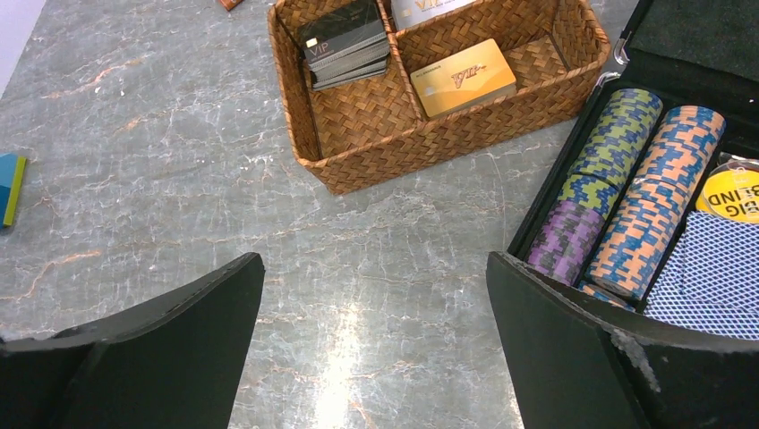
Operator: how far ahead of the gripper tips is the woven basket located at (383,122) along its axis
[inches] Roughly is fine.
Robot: roughly 10 inches
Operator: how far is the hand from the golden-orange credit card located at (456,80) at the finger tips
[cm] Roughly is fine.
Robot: roughly 27 centimeters
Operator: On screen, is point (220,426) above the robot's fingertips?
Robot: no
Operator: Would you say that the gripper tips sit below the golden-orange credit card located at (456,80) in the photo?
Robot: yes
